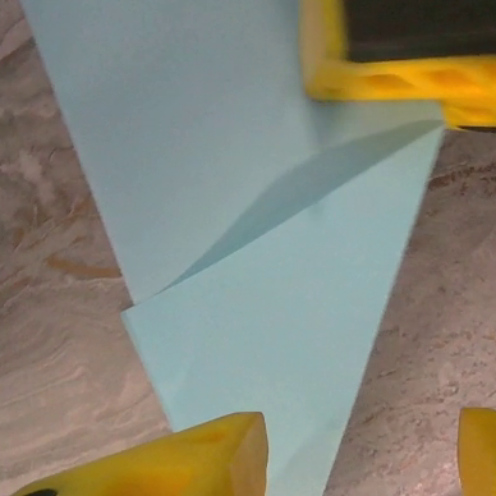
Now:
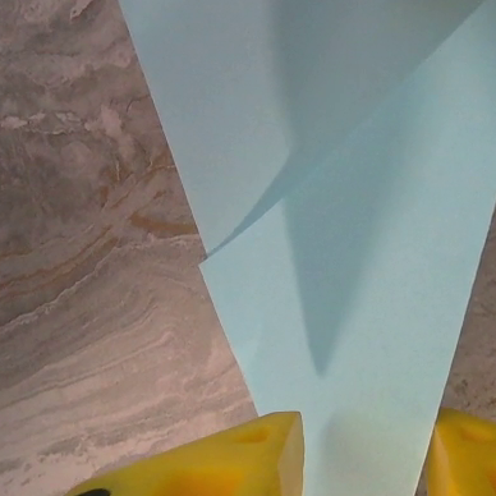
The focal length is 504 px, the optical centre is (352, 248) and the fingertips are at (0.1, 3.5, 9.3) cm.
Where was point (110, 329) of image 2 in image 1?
[17, 365]
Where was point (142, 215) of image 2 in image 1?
[60, 257]
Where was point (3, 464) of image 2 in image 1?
out of view
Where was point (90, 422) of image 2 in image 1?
out of view
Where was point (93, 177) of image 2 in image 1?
[7, 217]
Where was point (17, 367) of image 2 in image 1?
out of view
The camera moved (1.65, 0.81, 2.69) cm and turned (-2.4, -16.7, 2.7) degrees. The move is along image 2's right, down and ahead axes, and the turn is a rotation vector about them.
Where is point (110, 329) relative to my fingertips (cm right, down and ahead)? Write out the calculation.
Same point in image 1: (17, 365)
Lens distortion: small
Corrected for the turn = (17, 365) rotated by (2.4, 16.7, -2.7) degrees = (205, 340)
Disparity in x = 205 - 110 = 95 px
Pixels from centre = 205 - 352 = -147 px
Depth = (focal length * move right - pixels from centre * move ahead) / disparity = (504 * 1.65 - (-147) * 2.69) / 95 = (831.6 - (-395.43)) / 95 = 1227.03 / 95 = 12.9 cm
Right of the camera = (x - centre x) * depth / focal length = (110 - 352) * 12.9 / 504 = -6.2 cm
Down from the camera = (y - centre y) * depth / focal length = (329 - 248) * 12.9 / 504 = 2.1 cm
From the fingertips = (right, down, depth) - fingertips = (-6.2, 2.1, 12.9) - (0.1, 3.5, 9.3) = (-6.3, -1.4, 3.6) cm
If I closed now, would that point be between the fingertips? no
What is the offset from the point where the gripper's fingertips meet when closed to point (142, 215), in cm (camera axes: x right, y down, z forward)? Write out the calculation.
Same point in image 1: (60, 257)
Lens distortion: small
Corrected for the turn = (60, 257) rotated by (2.4, 16.7, -2.7) degrees = (232, 245)
Disparity in x = 232 - 142 = 90 px
Pixels from centre = 232 - 352 = -120 px
Depth = (focal length * move right - pixels from centre * move ahead) / disparity = (504 * 1.65 - (-120) * 2.69) / 90 = (831.6 - (-322.8)) / 90 = 1154.4 / 90 = 12.8 cm
Right of the camera = (x - centre x) * depth / focal length = (142 - 352) * 12.8 / 504 = -5.3 cm
Down from the camera = (y - centre y) * depth / focal length = (215 - 248) * 12.8 / 504 = -0.8 cm
From the fingertips = (right, down, depth) - fingertips = (-5.3, -0.8, 12.8) - (0.1, 3.5, 9.3) = (-5.4, -4.3, 3.5) cm
If I closed now, would that point be between the fingertips? no
